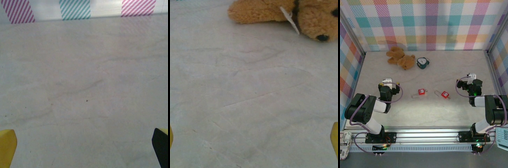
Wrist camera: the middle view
Q: The plush tan teddy bear at (x=312, y=3), relative to the gripper: left side or right side?
A: Right.
Q: How far forward along the gripper's pointing direction does the plush tan teddy bear at (x=312, y=3) sit relative to the gripper's fingertips (cm)?
A: 16.8 cm.
Q: quick one: wrist camera frame, up or down for the fingers to point at the plush tan teddy bear at (x=312, y=3)
A: Up.
